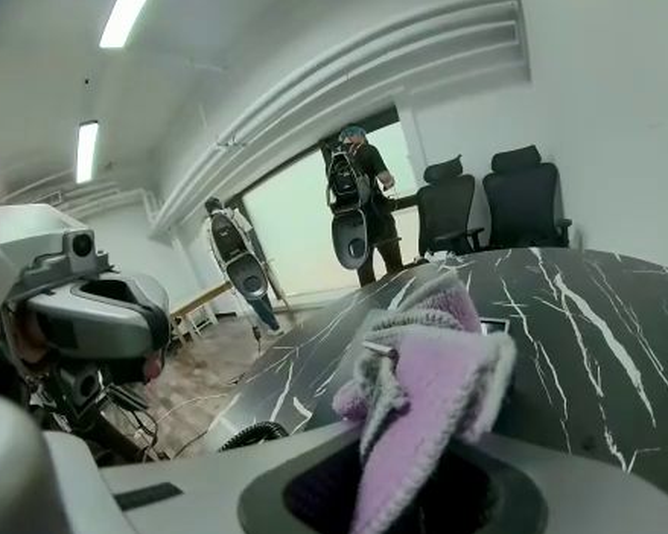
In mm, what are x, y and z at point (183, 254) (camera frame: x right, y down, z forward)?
(-2919, -307, 4374)

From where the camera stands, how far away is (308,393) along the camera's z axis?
10.77 inches

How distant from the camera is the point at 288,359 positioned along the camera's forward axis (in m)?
0.385

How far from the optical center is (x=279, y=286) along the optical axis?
11.640 feet

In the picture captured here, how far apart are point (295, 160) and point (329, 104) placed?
0.850m

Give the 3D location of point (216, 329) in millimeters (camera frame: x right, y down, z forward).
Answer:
(-2090, 1014, 3933)

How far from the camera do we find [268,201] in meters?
3.128

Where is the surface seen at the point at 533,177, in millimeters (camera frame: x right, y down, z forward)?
(1219, -649, 1116)

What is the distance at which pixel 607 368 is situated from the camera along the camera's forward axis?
0.333ft

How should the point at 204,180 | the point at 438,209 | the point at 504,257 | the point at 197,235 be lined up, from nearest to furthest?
1. the point at 504,257
2. the point at 438,209
3. the point at 204,180
4. the point at 197,235

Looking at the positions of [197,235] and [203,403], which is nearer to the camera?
[203,403]

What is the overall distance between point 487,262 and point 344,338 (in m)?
0.373

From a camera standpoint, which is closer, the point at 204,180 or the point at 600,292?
the point at 600,292

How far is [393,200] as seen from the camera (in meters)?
2.210

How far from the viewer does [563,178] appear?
96.1cm

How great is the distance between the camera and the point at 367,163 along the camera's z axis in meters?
1.735

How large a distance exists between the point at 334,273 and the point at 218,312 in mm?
3141

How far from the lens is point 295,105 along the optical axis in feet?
6.165

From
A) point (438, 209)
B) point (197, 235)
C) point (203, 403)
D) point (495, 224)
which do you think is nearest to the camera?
point (495, 224)

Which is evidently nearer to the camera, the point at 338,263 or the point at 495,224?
the point at 495,224

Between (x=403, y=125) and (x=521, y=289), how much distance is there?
1879 millimetres

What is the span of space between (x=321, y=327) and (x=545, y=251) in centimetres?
53.6

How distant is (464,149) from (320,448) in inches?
77.10
